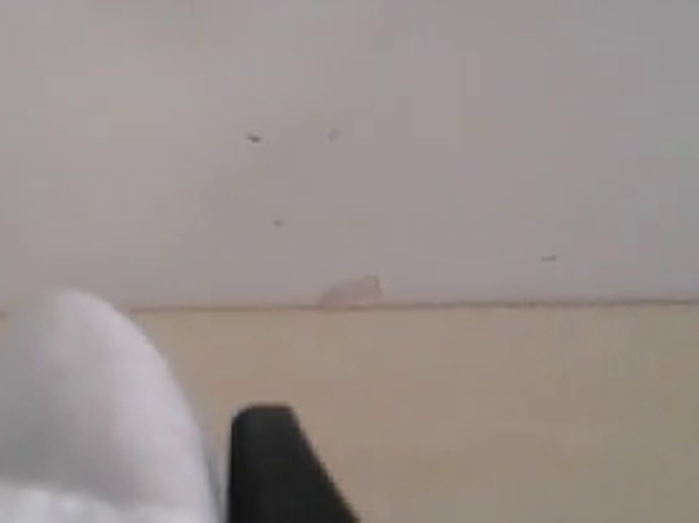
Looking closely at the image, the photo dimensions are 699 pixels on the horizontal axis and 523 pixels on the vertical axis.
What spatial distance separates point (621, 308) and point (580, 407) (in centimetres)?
3.5

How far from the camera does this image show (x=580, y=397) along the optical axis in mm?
335

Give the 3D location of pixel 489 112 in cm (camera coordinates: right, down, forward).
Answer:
(3.5, -3.7, 31.7)

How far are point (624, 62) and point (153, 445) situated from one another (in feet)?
0.718

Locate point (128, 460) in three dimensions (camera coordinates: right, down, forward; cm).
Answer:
(-1.9, 1.7, 10.5)

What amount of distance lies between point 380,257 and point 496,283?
33 millimetres

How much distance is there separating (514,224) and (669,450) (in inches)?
2.69

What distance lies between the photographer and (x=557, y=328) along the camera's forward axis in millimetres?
353

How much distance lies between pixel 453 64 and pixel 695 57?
0.179 ft

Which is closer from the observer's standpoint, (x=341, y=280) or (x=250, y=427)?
(x=250, y=427)

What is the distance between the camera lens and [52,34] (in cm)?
32.3

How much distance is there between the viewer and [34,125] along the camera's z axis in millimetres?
348

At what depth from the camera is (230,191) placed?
1.160ft

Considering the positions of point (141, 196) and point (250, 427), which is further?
point (141, 196)

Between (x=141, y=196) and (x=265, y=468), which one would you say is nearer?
(x=265, y=468)

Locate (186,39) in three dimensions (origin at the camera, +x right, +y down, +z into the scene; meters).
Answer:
(-0.042, -0.057, 0.317)

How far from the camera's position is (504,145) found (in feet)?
1.065

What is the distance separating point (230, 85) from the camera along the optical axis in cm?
32.5

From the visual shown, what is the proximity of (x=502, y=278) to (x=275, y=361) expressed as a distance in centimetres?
6.9

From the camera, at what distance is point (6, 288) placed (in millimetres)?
403

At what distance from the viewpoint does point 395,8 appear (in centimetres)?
29.9
